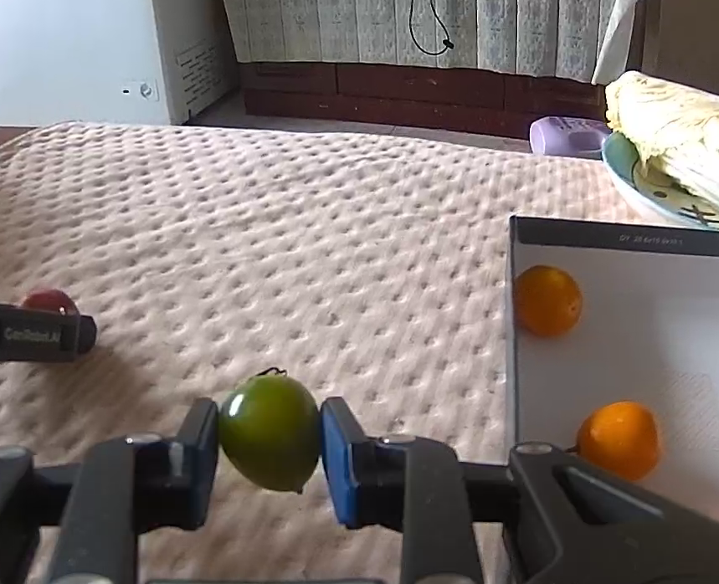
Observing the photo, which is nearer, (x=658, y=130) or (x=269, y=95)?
(x=658, y=130)

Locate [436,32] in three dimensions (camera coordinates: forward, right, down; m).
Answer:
(1.572, 0.224, -0.694)

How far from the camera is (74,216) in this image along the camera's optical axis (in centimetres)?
41.3

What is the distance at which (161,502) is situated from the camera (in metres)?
0.091

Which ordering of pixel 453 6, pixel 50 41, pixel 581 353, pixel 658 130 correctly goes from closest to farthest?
pixel 581 353 → pixel 658 130 → pixel 453 6 → pixel 50 41

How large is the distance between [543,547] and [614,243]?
0.874ft

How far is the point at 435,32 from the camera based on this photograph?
1571mm

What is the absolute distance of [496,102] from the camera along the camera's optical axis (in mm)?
1637

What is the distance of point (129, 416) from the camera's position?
25.7 cm

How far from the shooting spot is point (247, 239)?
1.249ft

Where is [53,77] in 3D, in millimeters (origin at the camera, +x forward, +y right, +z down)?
(1736, -969, -692)

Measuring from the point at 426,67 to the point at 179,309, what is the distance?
4.876 feet

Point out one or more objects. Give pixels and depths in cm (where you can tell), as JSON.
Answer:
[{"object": "red fruit", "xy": [48, 300]}, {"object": "plate", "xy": [657, 189]}, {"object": "draped cabinet", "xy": [423, 14], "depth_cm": 155.6}, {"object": "green fruit", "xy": [269, 441], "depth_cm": 12.9}]

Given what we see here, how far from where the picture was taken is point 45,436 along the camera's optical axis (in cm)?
24.4

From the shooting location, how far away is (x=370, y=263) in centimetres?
36.0

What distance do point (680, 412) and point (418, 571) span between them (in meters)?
0.231

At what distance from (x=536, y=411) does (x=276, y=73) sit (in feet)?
5.685

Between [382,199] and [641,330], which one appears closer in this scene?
[641,330]
